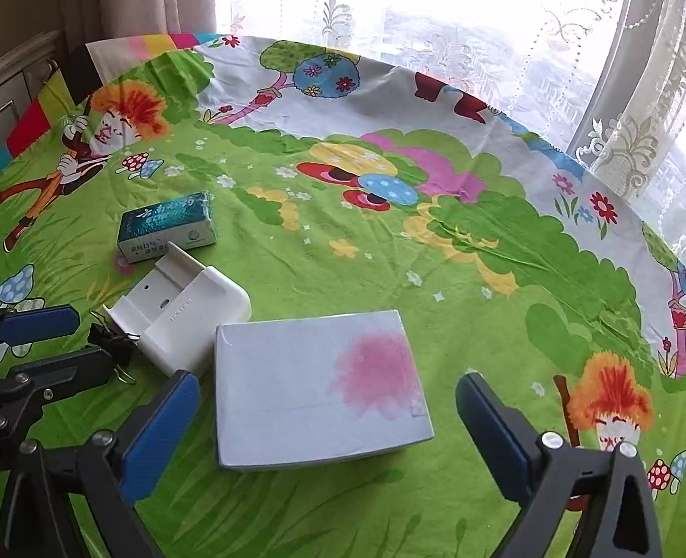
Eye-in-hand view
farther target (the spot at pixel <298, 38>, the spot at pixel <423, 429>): The spot at pixel <298, 38>.
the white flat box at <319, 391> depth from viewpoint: 12 centimeters.
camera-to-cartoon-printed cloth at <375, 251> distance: 22 centimeters.
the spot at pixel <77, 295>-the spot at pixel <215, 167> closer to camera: The spot at pixel <77, 295>.
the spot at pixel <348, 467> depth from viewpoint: 13 centimeters.
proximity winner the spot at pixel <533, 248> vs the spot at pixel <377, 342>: The spot at pixel <377, 342>.
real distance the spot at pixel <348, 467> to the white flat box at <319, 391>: 5 centimeters.
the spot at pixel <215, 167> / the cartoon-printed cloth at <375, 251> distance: 17 centimeters.
